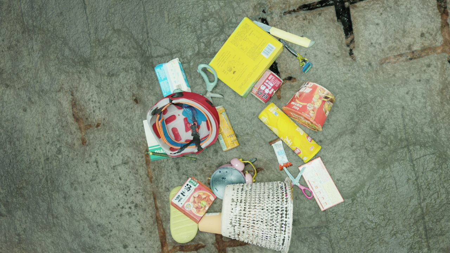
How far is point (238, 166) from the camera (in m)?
1.085
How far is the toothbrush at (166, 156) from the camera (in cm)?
112.7
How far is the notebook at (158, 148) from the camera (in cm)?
113.5
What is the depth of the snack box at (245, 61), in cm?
105.5
